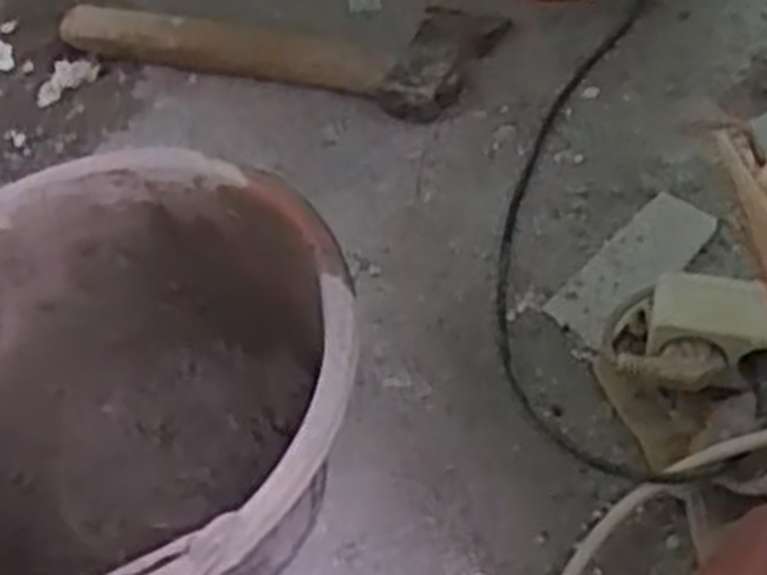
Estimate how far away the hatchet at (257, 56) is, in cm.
89.9
